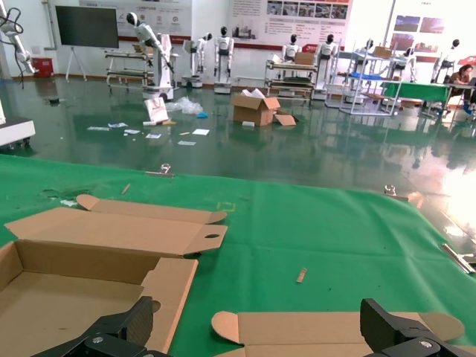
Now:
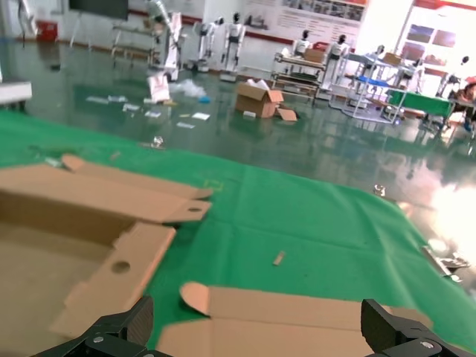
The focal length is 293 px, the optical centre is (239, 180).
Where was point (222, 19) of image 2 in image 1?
[209, 34]
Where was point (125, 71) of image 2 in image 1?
[121, 97]
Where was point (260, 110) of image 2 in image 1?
[258, 119]
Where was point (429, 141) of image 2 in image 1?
[430, 128]
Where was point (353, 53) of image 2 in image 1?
[343, 51]
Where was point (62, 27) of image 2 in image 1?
[57, 62]
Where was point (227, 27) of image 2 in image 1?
[216, 42]
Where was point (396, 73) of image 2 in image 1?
[388, 65]
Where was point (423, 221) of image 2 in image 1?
[436, 210]
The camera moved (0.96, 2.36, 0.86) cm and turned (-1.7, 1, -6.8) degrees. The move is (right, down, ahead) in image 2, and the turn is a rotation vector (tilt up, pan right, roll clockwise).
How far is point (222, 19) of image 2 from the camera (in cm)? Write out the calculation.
Match in image 1: (209, 34)
Lens distortion: small
Corrected for the turn = (209, 34) rotated by (1.7, -1, 6.8) degrees = (222, 20)
Disparity in y = 20 − 19 = 1 px, too small to triangulate
Depth ≈ 540.7 cm
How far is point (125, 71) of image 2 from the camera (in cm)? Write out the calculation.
Match in image 1: (121, 97)
Lens distortion: small
Corrected for the turn = (121, 97) rotated by (1.7, -1, 6.8) degrees = (125, 73)
Disparity in y = 73 − 71 = 2 px, too small to triangulate
Depth ≈ 490.2 cm
